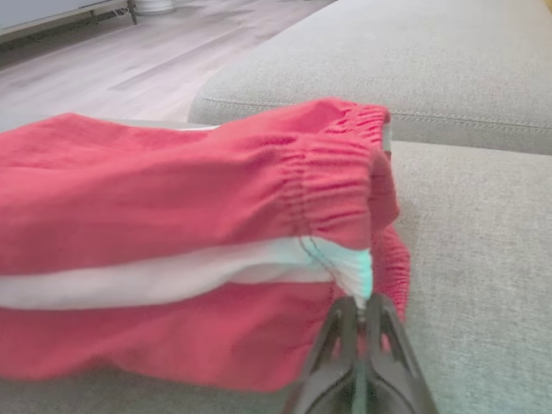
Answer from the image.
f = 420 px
**Estimate depth: the pale wood floor seen at (108, 62).
[a] 7.5 feet
[b] 3.6 feet**
a

**What distance separates the point at (38, 14) from the camera?
[a] 28.5 feet
[b] 15.3 feet
[c] 8.2 feet
[d] 53.0 feet**
c

**Tell me how far into the scene the point at (71, 102) sits, measured from the camera.
[a] 5.9 feet
[b] 27.8 feet
[c] 12.8 feet
[d] 60.5 feet**
a

**depth of the point at (265, 5)
[a] 3.6 feet
[b] 7.8 feet
[c] 5.3 feet
[d] 11.4 feet**
d

**Looking at this photo, what's the depth of the point at (494, 53)?
[a] 1.9 feet
[b] 0.9 feet**
a

**Give me the depth of the point at (165, 6).
[a] 11.1 feet
[b] 29.0 feet
[c] 17.9 feet**
a

**Compare the depth of the point at (231, 39) and the point at (343, 330); which is closer to the camera?
[a] the point at (231, 39)
[b] the point at (343, 330)**
b

